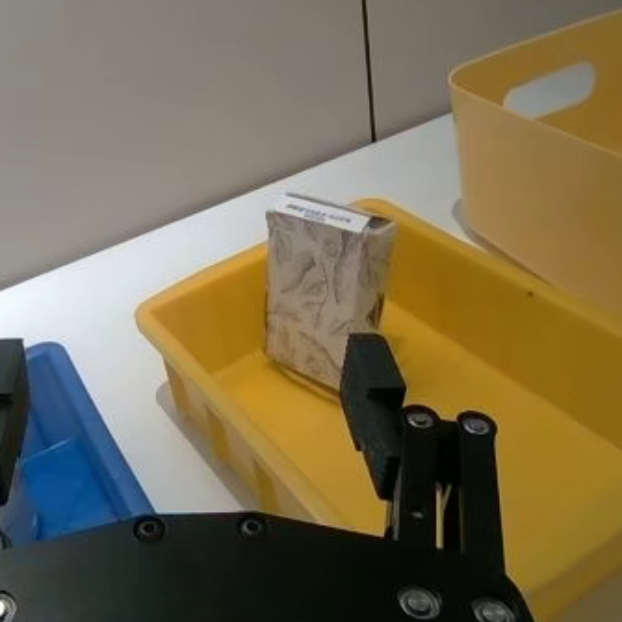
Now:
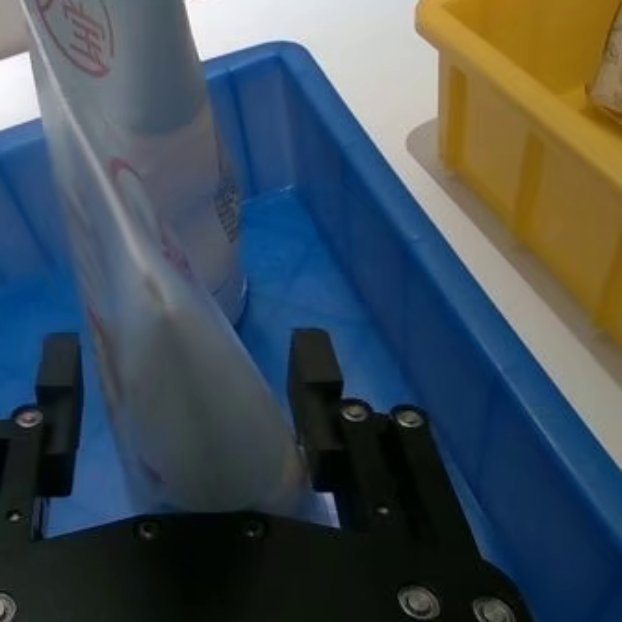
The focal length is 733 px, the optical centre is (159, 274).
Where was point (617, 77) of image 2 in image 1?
[276, 342]
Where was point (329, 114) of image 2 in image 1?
[76, 394]
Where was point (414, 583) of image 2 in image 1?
on the gripper
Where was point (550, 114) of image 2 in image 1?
[205, 385]
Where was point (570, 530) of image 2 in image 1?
out of view
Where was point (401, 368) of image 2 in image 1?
hidden
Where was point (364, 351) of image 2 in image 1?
hidden
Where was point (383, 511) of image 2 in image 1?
on the gripper
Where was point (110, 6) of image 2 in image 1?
out of view
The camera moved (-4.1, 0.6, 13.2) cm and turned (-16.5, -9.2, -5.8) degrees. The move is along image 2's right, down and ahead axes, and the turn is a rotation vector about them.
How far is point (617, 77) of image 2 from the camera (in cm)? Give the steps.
Same point in image 1: (276, 342)
Lens distortion: too large to triangulate
Depth ≈ 29.2 cm
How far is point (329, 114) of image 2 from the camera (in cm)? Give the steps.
Same point in image 1: (76, 394)
Lens distortion: small
With the camera's turn undone = (76, 394) rotated by (16.5, 9.2, 5.8) degrees = (194, 178)
Shift in x = 194 - 329 = -135 px
Pixels from centre = 194 - 159 = 35 px
Depth = (focal length × move right - pixels from centre × move ahead) / shift = (733 × (-4.1) - 35 × 13.2) / (-135) = (-3005.3 - 462) / (-135) = -3467.3 / (-135) = 25.7 cm
